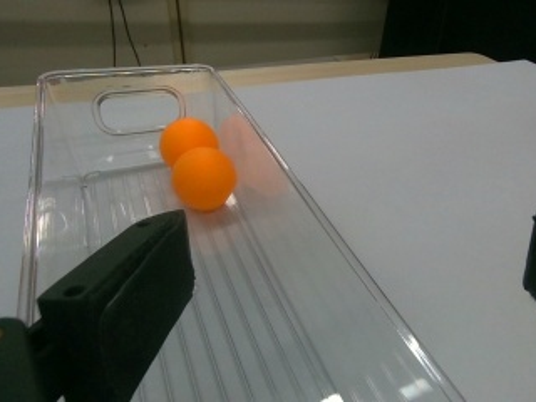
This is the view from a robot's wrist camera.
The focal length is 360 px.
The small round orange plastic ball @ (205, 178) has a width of 3.7 cm.
